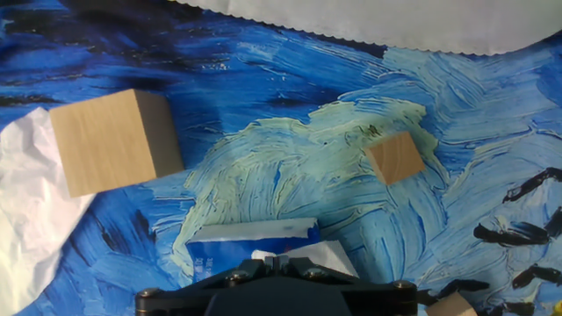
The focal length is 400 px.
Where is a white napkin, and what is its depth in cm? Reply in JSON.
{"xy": [41, 214], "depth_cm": 31.0}
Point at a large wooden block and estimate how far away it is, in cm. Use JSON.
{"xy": [114, 128], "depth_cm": 25.6}
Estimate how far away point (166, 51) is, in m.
0.31
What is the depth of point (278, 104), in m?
0.31
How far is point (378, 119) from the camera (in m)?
0.31
